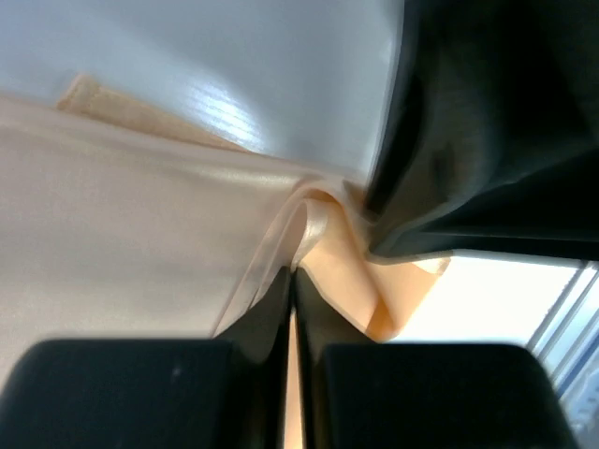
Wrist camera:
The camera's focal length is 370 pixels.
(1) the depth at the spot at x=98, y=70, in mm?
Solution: 108mm.
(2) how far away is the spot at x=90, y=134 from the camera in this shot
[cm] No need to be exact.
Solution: 11cm.
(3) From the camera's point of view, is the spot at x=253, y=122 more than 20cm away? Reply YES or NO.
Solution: NO.
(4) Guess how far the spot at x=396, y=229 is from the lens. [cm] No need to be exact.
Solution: 10cm.
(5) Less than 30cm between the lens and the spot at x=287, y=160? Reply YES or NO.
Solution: YES.
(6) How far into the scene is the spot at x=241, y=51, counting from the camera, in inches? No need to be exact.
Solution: 5in.
